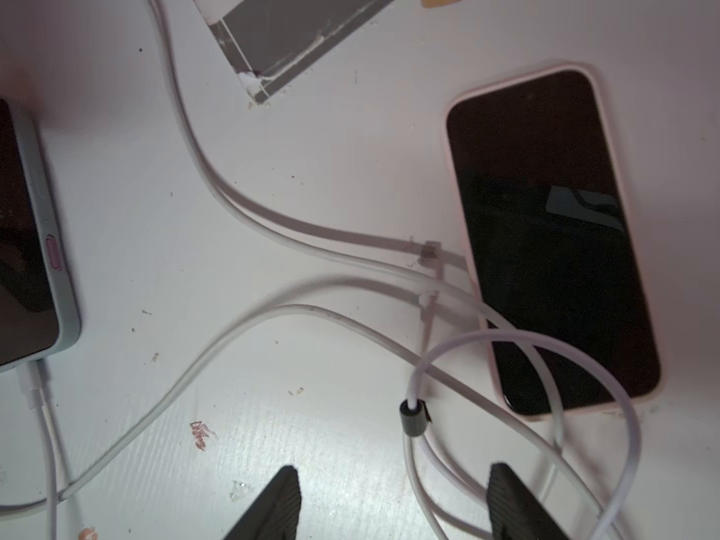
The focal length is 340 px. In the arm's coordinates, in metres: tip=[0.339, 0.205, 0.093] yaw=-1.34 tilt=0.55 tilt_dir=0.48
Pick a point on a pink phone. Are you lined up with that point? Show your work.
Pink phone: at (553, 234)
Spot straight below the gripper: (410, 421)
Gap right in the picture ≈ 0.067 m
Gap up in the picture ≈ 0.082 m
Picture right, in the arm's axes = (cos(yaw), sin(yaw)) = (cos(-1.34), sin(-1.34)) = (0.229, -0.973)
Picture up, in the arm's axes = (-sin(yaw), cos(yaw)) = (0.973, 0.229)
Move = gap right · picture right + gap up · picture up = 0.067 · (0.229, -0.973) + 0.082 · (0.973, 0.229) = (0.095, -0.046) m
New position = tip + move = (0.339, 0.205) + (0.095, -0.046) = (0.434, 0.159) m
Length of the move = √(0.095² + (-0.046)²) = 0.106 m
Lined up (within 0.02 m)? 0.106 ≥ 0.02, so no
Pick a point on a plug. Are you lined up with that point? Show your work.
Plug: at (31, 386)
Spot straight below the gripper: (410, 421)
Gap right in the picture ≈ -0.225 m
Gap up in the picture ≈ 0.005 m
Picture right, in the arm's axes = (cos(yaw), sin(yaw)) = (cos(-1.34), sin(-1.34)) = (0.229, -0.973)
Picture up, in the arm's axes = (-sin(yaw), cos(yaw)) = (0.973, 0.229)
Move = gap right · picture right + gap up · picture up = -0.225 · (0.229, -0.973) + 0.005 · (0.973, 0.229) = (-0.047, 0.220) m
New position = tip + move = (0.339, 0.205) + (-0.047, 0.220) = (0.292, 0.425) m
Length of the move = √((-0.047)² + 0.220²) = 0.225 m
Lined up (within 0.02 m)? 0.225 ≥ 0.02, so no
